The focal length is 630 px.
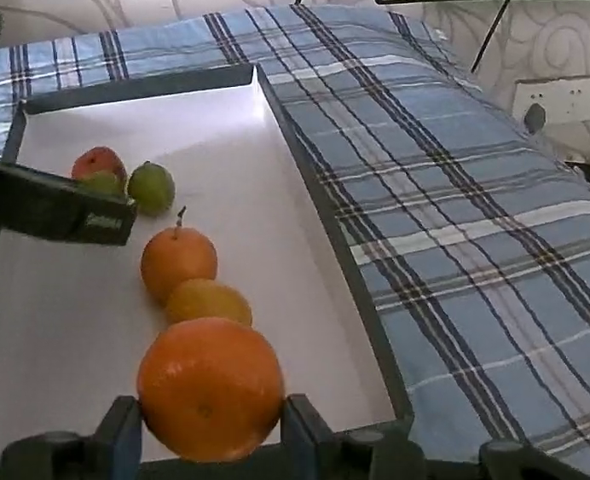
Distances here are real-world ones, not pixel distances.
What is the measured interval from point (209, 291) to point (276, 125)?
155mm

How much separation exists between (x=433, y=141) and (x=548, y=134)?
2.215 ft

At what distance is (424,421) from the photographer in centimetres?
26.0

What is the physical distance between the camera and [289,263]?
0.338m

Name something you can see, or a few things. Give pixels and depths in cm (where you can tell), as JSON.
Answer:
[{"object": "shallow white tray", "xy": [60, 328], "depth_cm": 29.9}, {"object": "blue plaid cloth", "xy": [494, 261], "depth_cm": 34.0}, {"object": "stem", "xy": [180, 216]}]

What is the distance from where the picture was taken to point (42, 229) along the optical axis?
0.728ft

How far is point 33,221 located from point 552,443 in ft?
0.764

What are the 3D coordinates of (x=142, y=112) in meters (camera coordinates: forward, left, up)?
(0.433, 0.106, 0.090)

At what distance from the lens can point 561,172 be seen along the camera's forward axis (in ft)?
1.389

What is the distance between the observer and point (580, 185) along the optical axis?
1.353 ft

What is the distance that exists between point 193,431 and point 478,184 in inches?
12.53

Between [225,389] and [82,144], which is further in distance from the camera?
[82,144]

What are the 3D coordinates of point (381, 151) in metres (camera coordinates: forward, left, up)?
(0.429, -0.060, 0.060)

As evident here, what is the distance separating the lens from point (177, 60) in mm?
535

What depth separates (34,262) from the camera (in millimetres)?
334

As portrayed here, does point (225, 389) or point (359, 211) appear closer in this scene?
point (225, 389)

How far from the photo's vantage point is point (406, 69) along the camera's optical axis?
51.9 cm

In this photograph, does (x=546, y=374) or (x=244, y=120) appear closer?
(x=546, y=374)
